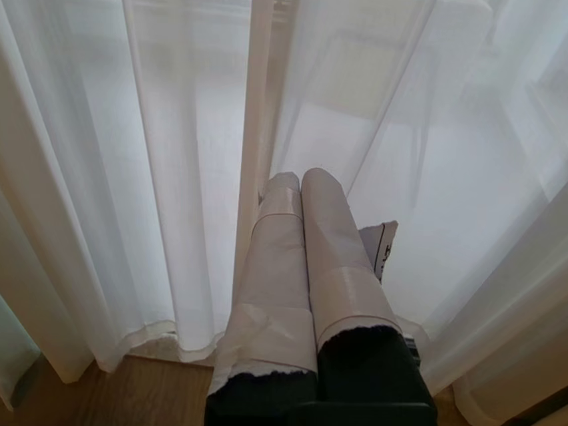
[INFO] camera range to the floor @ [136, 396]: 101.1cm
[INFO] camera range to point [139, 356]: 106.8cm
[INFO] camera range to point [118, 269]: 81.1cm
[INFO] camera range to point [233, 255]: 75.4cm
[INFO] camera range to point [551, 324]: 73.5cm
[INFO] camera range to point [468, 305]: 88.7cm
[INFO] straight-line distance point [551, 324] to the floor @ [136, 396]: 88.5cm
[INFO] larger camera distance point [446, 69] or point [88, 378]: Point [88, 378]
